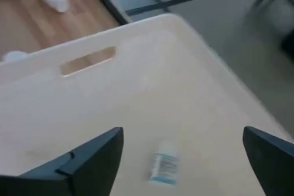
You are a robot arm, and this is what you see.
<question>relative position of the blue label at <164, 167> wrt fingertips in gripper coords</question>
<answer>1.0 in left, 7.1 in down, 8.0 in forward</answer>
